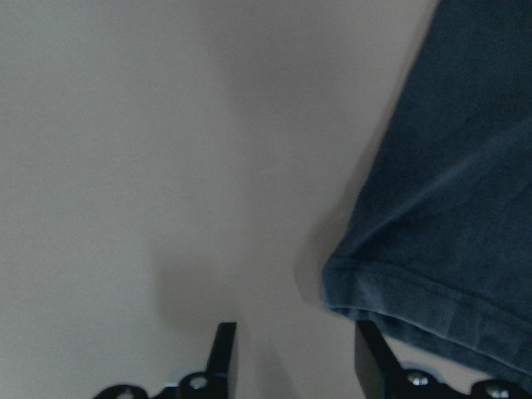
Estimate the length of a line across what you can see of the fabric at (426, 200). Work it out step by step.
Physical size ≈ 15.8 cm
Opposite edges: (426, 36), (426, 349)
Size in pixels = 349 − 36 = 313 px
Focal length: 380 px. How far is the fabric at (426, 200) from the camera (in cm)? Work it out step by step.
Depth = focal length × physical size / size in pixels = 380 × 15.8 / 313 = 19.2 cm
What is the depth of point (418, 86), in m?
0.196
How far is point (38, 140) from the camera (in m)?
0.180
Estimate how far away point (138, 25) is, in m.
0.184
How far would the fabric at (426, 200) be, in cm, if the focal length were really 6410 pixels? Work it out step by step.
Depth = focal length × physical size / size in pixels = 6410 × 15.8 / 313 = 323.6 cm
